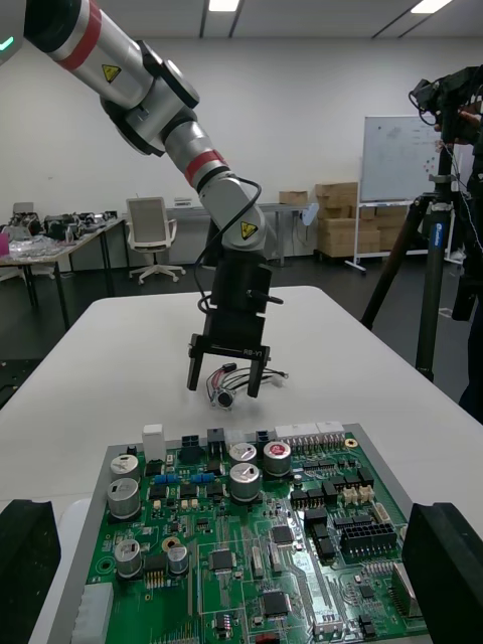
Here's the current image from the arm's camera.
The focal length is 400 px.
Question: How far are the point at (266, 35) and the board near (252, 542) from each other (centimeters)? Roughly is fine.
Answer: approx 524 centimeters

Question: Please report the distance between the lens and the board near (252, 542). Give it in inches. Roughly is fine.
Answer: About 8 inches.

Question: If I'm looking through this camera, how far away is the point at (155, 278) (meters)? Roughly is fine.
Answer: Depth: 4.60 meters.

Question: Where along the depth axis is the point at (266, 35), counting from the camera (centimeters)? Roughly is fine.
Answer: 429 centimeters or so.

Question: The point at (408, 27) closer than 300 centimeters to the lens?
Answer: Nope

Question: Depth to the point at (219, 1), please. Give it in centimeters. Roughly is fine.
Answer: The camera is 359 centimeters from the point at (219, 1).

